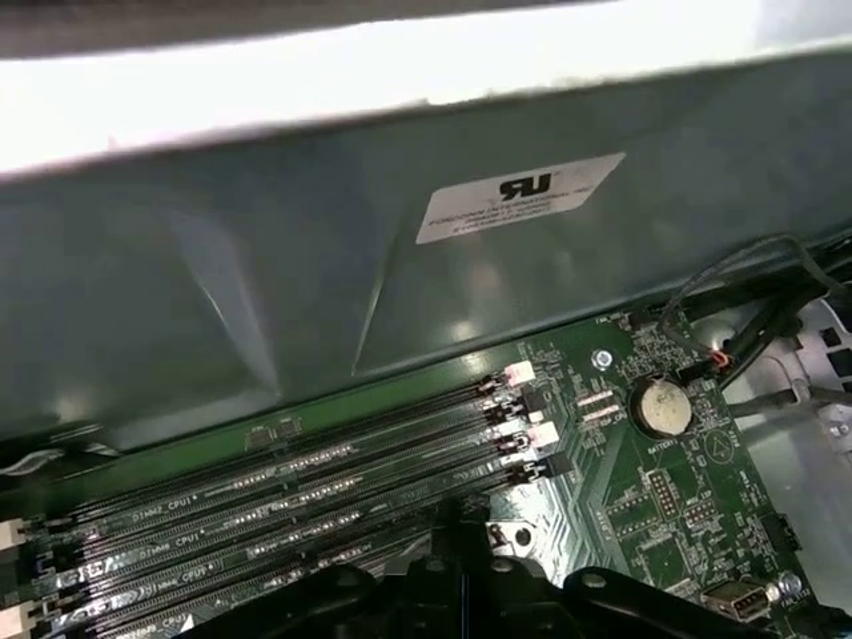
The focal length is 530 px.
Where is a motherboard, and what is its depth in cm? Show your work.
Pixel: (593, 429)
Opposite edges: (68, 476), (758, 475)
Apparent size = √((758 - 68)² + (476 - 475)²) = 690 px
Real size ≈ 23.3 cm
Depth = focal length × real size / apparent size = 530 × 23.3 / 690 = 17.9 cm
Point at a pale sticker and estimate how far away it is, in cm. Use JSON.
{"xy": [471, 207], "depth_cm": 7.6}
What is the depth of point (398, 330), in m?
0.13
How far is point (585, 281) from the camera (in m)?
0.14
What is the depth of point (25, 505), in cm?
14.1
